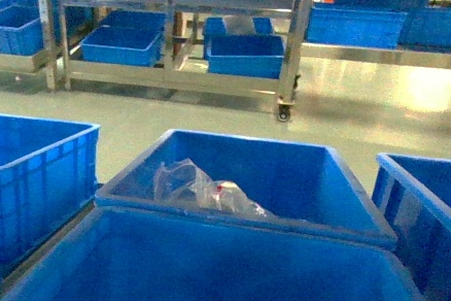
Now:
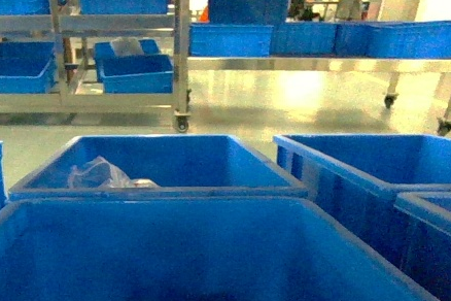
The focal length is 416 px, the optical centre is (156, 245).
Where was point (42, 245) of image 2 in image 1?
[119, 250]
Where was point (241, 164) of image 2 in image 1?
[332, 188]
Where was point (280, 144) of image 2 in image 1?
[383, 166]
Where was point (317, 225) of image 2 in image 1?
[395, 286]
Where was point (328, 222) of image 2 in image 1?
[408, 287]
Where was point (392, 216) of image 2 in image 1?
out of view
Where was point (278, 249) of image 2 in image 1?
[350, 296]
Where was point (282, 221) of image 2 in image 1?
[360, 268]
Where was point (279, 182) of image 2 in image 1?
[368, 224]
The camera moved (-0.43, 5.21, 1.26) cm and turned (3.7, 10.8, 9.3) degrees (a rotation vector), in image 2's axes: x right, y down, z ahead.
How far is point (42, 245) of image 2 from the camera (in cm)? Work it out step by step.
In image 1: (119, 250)
Lens distortion: small
Without the rotation = (119, 250) rotated by (-3.7, -10.8, -9.3) degrees = (41, 290)
Shift in y = 290 - 245 = 45 px
Pixels from centre = 290 - 245 = 45 px
Depth = (focal length × move down - pixels from centre × move ahead) / shift = (416 × 5.21 - 45 × 1.26) / 45 = (2167.36 - 56.7) / 45 = 2110.66 / 45 = 46.9 cm
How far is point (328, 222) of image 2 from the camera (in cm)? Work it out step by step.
In image 1: (408, 287)
Lens distortion: small
Without the rotation = (408, 287) rotated by (-3.7, -10.8, -9.3) degrees = (317, 277)
Shift in y = 277 - 222 = 55 px
Pixels from centre = 277 - 245 = 32 px
Depth = (focal length × move down - pixels from centre × move ahead) / shift = (416 × 5.21 - 32 × 1.26) / 55 = (2167.36 - 40.32) / 55 = 2127.04 / 55 = 38.7 cm
